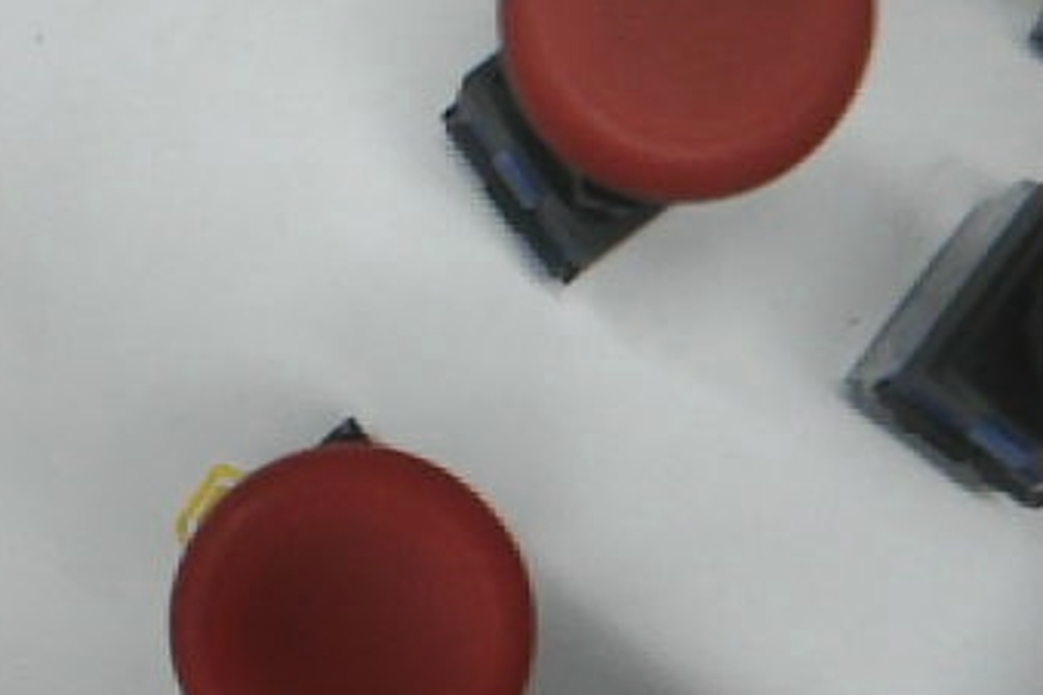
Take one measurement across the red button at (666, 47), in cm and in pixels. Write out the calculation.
Actual span: about 3.7 cm
Edge pixels: (503, 47), (869, 47)
Span in the image = 869 - 503 = 366 px
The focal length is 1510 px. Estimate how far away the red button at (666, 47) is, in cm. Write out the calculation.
Depth = focal length * actual span / span in the image = 1510 * 3.7 / 366 = 15.3 cm
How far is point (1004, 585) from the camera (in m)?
0.230
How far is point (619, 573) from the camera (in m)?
0.230
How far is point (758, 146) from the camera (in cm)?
15.2
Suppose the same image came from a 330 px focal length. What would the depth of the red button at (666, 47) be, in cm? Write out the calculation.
Depth = focal length * actual span / span in the image = 330 * 3.7 / 366 = 3.3 cm
